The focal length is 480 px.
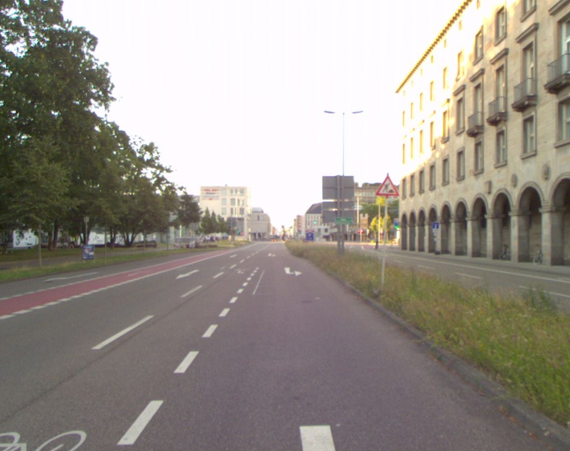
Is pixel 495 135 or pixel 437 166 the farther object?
pixel 437 166

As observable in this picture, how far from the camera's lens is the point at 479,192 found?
118 ft

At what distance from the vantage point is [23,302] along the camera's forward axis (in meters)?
13.2

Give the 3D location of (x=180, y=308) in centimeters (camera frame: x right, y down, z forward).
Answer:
(-257, 202, 1143)

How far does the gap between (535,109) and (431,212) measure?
801 inches

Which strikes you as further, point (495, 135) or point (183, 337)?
point (495, 135)

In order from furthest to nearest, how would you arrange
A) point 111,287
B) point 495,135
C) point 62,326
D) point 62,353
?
point 495,135
point 111,287
point 62,326
point 62,353

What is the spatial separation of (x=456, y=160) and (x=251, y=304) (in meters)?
33.5

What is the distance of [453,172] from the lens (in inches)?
1637

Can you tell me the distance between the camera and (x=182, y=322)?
9446mm

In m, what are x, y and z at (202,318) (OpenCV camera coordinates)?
(-1.75, 1.96, 9.85)

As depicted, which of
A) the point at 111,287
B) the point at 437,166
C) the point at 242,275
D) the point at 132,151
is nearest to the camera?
the point at 111,287

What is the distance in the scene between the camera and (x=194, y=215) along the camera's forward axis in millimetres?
61378

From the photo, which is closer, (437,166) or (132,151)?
(437,166)

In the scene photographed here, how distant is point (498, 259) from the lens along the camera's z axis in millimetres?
33419

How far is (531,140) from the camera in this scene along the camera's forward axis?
29.2 metres

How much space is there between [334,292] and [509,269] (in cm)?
1670

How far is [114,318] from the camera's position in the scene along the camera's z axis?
398 inches

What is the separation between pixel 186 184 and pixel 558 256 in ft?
152

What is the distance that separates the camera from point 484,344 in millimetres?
5861

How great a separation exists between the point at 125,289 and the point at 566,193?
2315 cm

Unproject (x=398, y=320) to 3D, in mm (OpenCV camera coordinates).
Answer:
(1951, 1667, 8324)

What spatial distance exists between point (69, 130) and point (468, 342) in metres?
29.0
